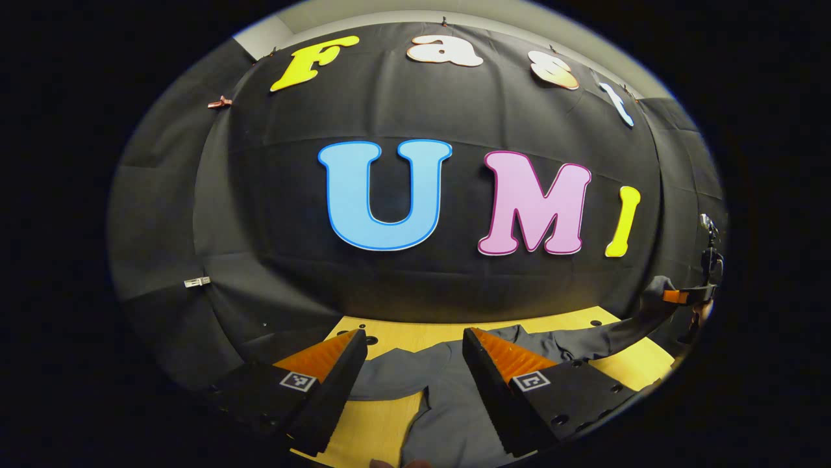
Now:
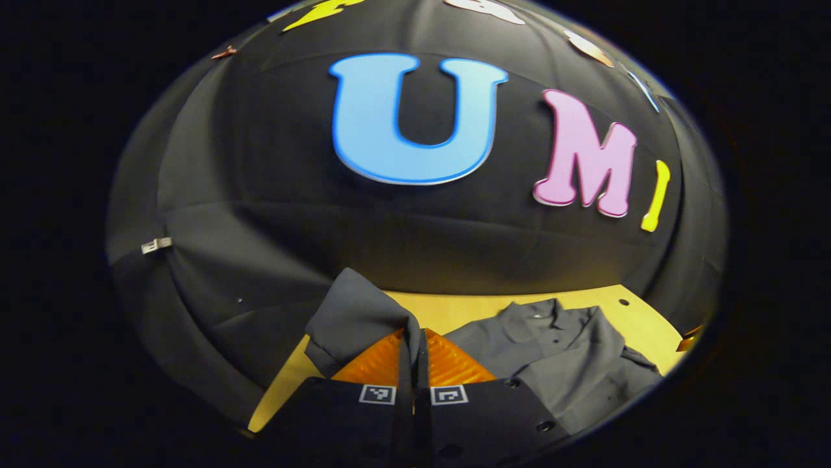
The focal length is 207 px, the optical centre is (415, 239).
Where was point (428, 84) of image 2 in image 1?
[389, 169]
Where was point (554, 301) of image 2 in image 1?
[518, 327]
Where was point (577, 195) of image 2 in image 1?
[520, 243]
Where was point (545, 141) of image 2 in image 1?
[487, 203]
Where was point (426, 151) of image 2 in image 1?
[391, 227]
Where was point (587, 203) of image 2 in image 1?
[532, 248]
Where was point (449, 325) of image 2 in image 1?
[423, 345]
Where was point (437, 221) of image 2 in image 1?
[406, 272]
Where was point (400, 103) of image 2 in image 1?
[371, 190]
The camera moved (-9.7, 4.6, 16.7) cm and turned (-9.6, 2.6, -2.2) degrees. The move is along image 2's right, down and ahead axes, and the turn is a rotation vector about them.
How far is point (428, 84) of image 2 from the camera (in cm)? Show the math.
Same point in image 1: (389, 169)
Lens distortion: too large to triangulate
Depth ≈ 26.7 cm
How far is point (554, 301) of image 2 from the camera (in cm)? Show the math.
Same point in image 1: (518, 327)
Lens distortion: too large to triangulate
Depth ≈ 47.2 cm
